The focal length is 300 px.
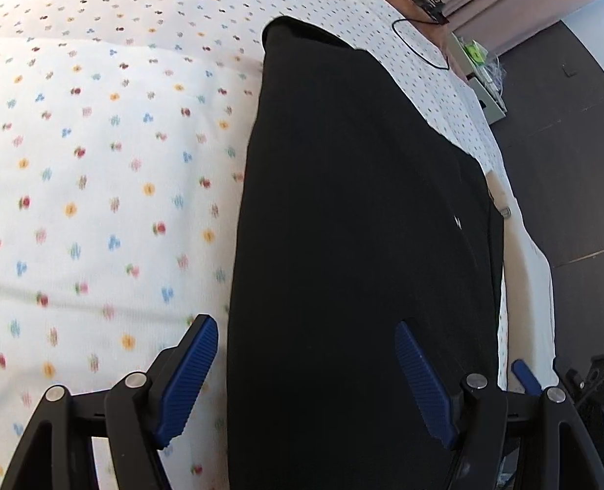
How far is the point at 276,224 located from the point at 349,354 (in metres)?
0.077

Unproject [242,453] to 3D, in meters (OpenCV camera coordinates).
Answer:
(-0.027, 0.095, 0.111)

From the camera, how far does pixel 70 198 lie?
124 mm

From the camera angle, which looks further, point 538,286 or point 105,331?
point 538,286

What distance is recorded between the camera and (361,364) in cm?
15.1

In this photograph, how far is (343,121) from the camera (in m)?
0.194

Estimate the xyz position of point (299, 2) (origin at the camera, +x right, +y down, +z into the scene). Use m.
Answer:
(-0.004, -0.361, 0.342)

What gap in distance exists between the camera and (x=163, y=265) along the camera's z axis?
147 mm

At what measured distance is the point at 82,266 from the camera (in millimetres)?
121

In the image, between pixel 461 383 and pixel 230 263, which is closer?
pixel 461 383

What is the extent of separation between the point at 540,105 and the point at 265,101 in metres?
1.705

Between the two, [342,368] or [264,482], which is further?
[342,368]

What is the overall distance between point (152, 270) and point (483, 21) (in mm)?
1813

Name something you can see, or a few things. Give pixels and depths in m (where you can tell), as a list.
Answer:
- black garment [354,253]: 0.167 m
- black cable [423,9]

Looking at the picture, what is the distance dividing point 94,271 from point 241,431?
0.104 metres

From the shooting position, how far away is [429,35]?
1.986ft

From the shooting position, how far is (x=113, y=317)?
0.405ft

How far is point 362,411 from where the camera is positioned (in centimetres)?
14.3
